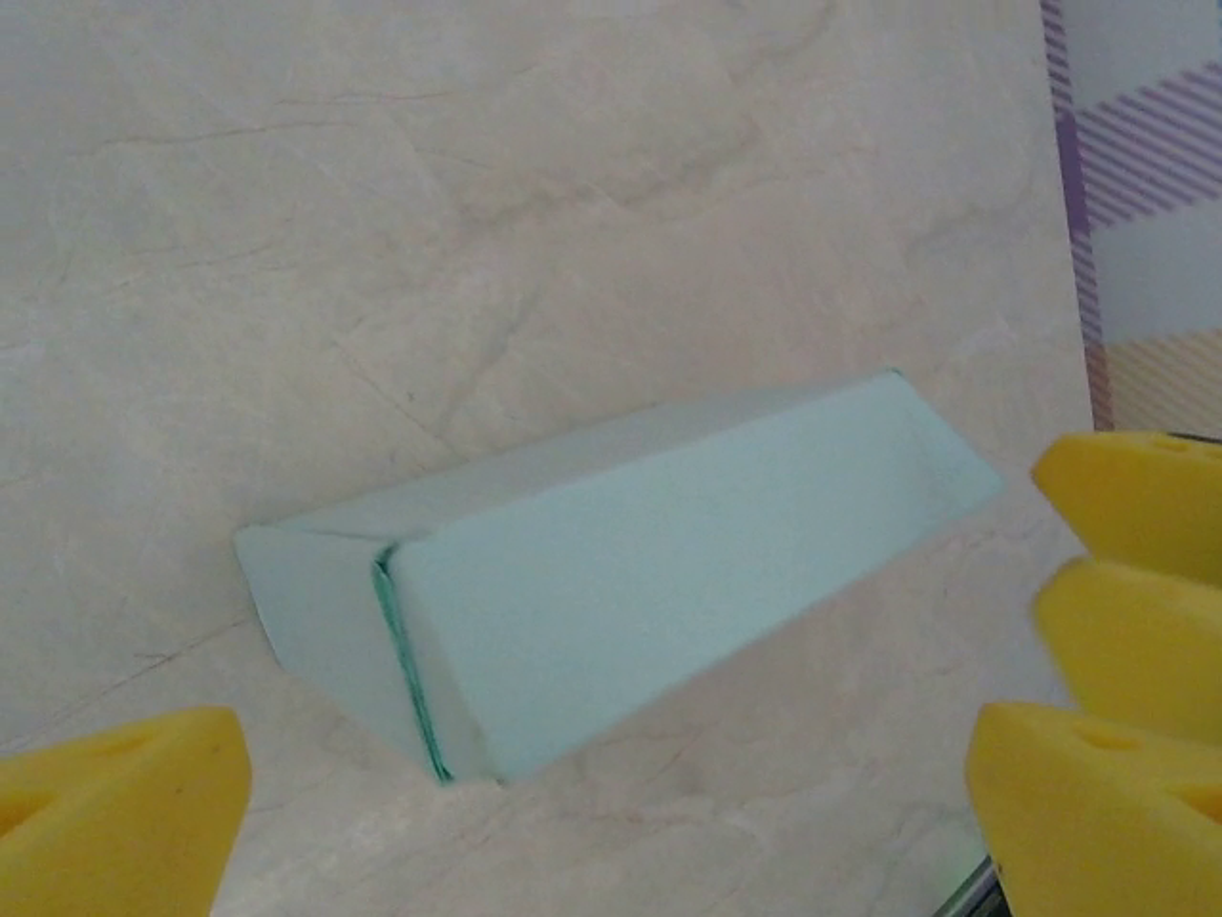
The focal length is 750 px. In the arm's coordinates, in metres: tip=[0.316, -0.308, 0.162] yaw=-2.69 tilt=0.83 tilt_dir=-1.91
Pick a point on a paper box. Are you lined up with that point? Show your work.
Paper box: pixel (489, 610)
Spot straight below the gripper: (506, 710)
Offset right in the picture ~ 0.001 m
Offset up in the picture ~ 0.014 m
Picture right, in the arm's axes = (cos(yaw), sin(yaw)) = (cos(-2.69), sin(-2.69)) = (-0.900, -0.436)
Picture up, in the arm's axes = (-sin(yaw), cos(yaw)) = (0.436, -0.900)
Move = offset right * picture right + offset up * picture up = 0.001 * (-0.900, -0.436) + 0.014 * (0.436, -0.900) = (0.005, -0.013) m
New position = tip + move = (0.316, -0.308) + (0.005, -0.013) = (0.321, -0.321) m
Length of the move = sqrt(0.005**2 + (-0.013)**2) = 0.014 m
Lined up (within 0.02 m)? 0.014 < 0.02, so yes
